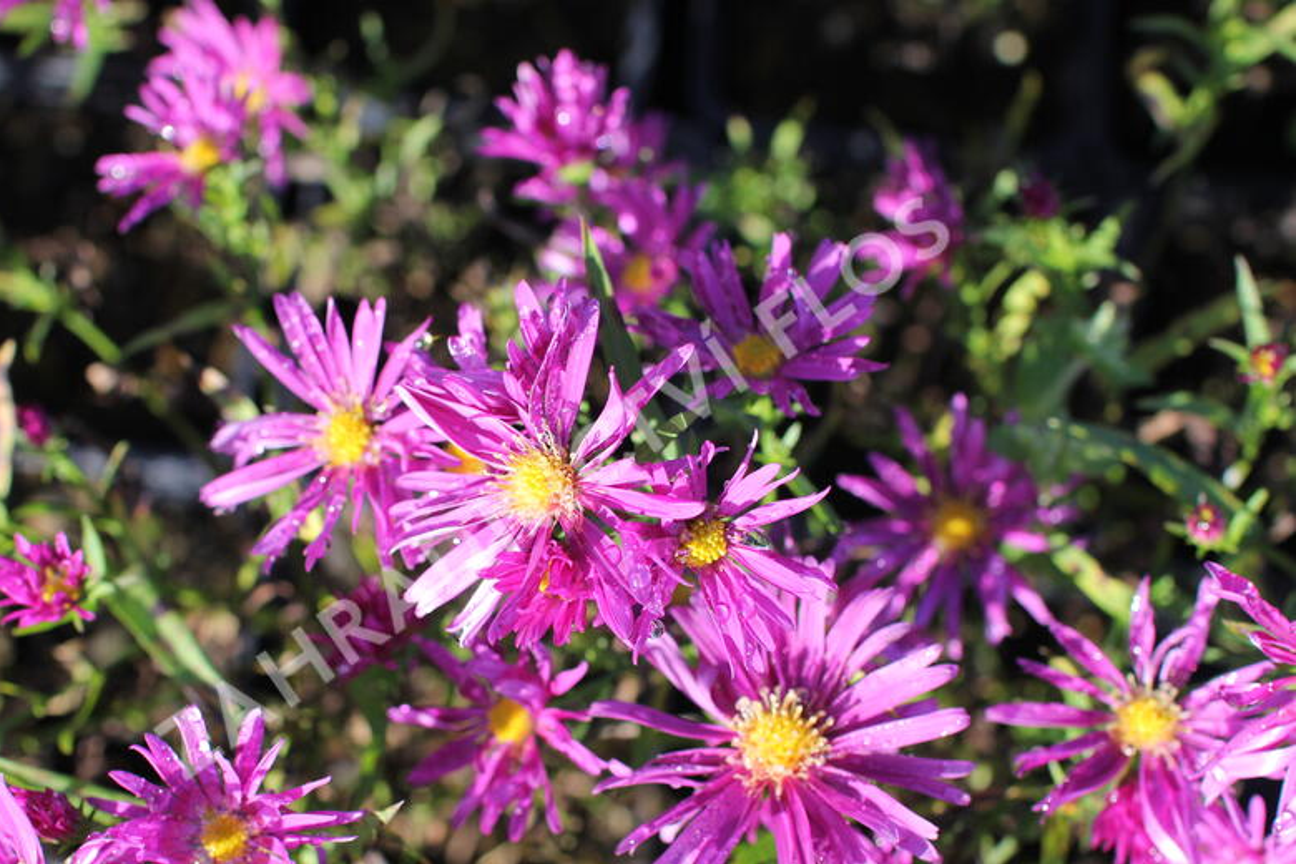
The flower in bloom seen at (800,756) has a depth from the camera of 18 cm.
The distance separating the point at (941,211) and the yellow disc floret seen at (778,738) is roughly 7 cm.
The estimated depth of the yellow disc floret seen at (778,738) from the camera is 18 cm.
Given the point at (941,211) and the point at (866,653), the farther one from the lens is the point at (941,211).
